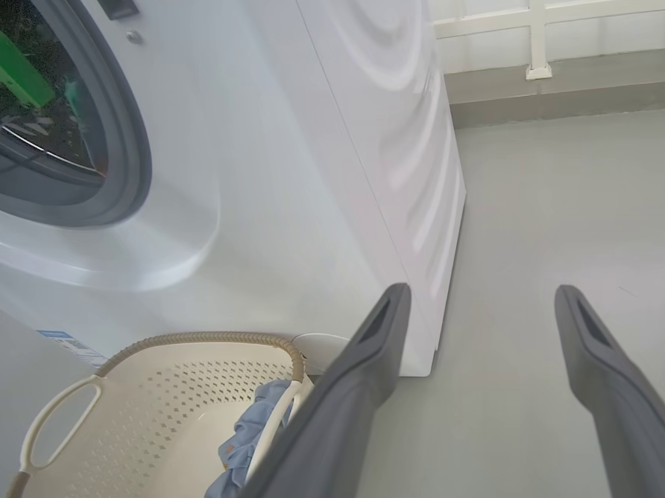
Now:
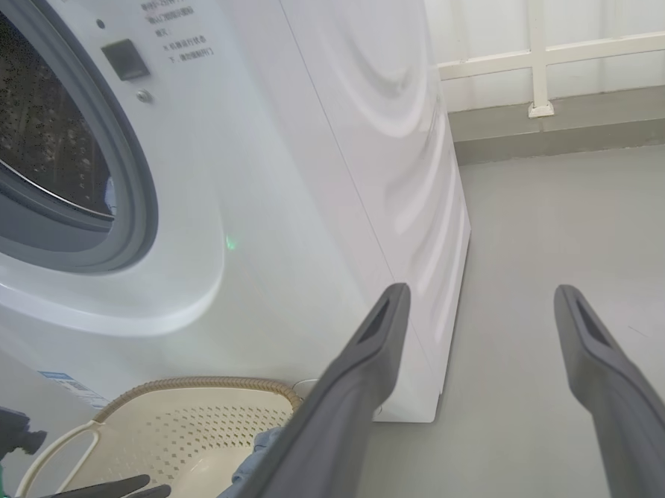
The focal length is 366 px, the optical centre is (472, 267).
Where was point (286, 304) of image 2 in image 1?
[283, 255]
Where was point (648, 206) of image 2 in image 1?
[644, 171]
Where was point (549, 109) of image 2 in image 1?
[547, 71]
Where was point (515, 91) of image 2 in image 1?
[512, 52]
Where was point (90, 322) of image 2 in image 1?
[87, 278]
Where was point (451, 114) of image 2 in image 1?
[447, 75]
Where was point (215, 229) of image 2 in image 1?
[210, 178]
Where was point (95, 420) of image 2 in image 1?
[96, 375]
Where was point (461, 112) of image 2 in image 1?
[457, 74]
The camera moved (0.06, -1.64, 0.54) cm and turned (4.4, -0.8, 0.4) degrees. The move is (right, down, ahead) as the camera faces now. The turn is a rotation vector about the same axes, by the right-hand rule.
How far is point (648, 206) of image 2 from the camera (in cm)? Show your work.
In image 1: (644, 171)
Lens distortion: small
Corrected for the turn = (644, 171) rotated by (-4.4, 0.8, -0.4) degrees = (647, 199)
Parallax in y = 199 - 206 = -7 px, too small to triangulate
Depth by eye ≈ 74.7 cm
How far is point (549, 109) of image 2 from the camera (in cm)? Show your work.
In image 1: (547, 71)
Lens distortion: small
Corrected for the turn = (547, 71) rotated by (-4.4, 0.8, -0.4) degrees = (548, 105)
Parallax in y = 105 - 109 = -4 px, too small to triangulate
Depth by eye ≈ 105.0 cm
